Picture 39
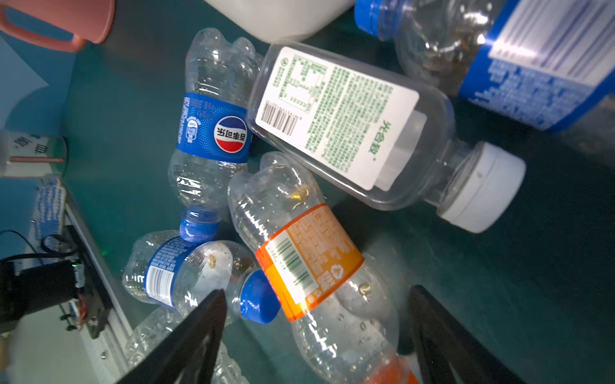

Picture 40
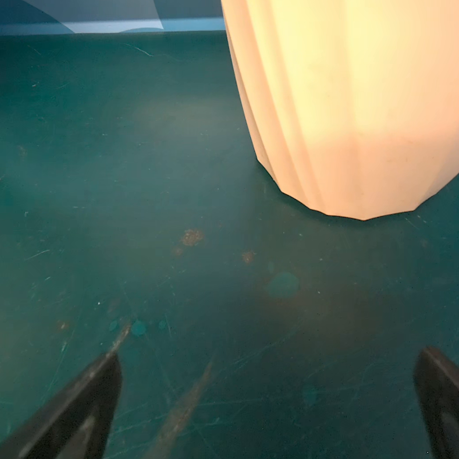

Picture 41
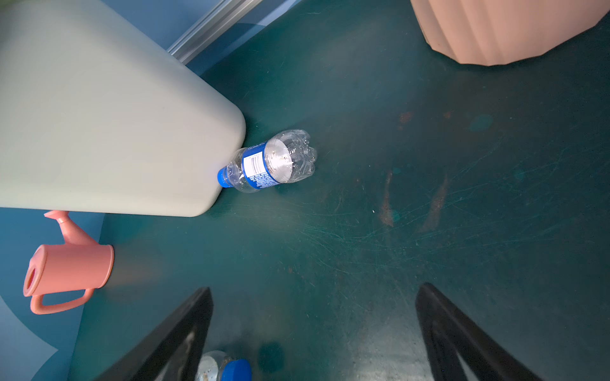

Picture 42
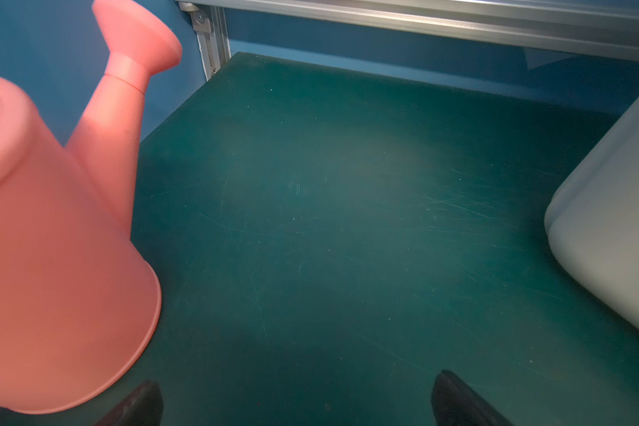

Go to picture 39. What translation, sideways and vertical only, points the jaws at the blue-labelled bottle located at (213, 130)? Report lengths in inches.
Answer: Left: 2.7 in, up: 1.8 in
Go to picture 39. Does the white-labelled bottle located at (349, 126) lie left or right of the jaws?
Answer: Right
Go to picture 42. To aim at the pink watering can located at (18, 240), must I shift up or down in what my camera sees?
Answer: Up
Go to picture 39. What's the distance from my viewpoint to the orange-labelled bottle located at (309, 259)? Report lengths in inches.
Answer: 4.5 in
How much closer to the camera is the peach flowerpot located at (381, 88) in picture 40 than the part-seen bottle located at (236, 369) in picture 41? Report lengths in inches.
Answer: 4.5 in
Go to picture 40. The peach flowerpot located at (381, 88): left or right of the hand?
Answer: Right
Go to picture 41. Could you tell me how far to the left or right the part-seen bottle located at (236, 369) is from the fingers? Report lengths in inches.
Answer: Left: 3.0 in
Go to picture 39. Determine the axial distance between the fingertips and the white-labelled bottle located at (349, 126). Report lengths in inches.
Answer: 2.4 in
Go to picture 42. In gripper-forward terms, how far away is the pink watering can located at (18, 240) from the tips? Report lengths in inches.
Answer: 0.4 in
